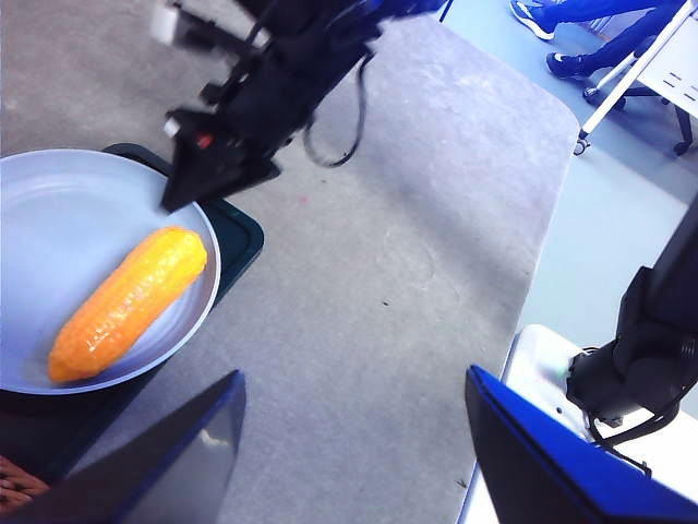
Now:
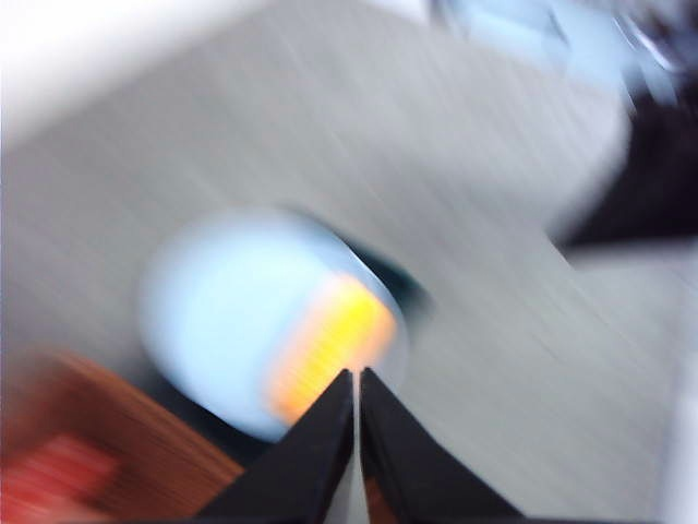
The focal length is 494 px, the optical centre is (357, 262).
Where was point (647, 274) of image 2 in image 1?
[493, 240]
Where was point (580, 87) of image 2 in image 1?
[456, 44]
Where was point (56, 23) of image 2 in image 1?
out of view
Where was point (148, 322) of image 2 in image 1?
out of view
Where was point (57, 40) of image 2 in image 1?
out of view
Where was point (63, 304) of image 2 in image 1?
out of view
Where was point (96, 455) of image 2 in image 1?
out of view
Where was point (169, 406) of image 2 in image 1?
out of view
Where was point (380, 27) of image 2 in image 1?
out of view
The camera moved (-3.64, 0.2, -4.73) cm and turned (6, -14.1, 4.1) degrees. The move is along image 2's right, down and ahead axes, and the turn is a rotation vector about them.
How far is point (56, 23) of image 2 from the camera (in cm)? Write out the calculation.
Match in image 1: out of view, so can't triangulate
Estimated depth ≈ 63.0 cm
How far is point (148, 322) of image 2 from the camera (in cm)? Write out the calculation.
Match in image 1: out of view, so can't triangulate
Estimated depth ≈ 45.7 cm
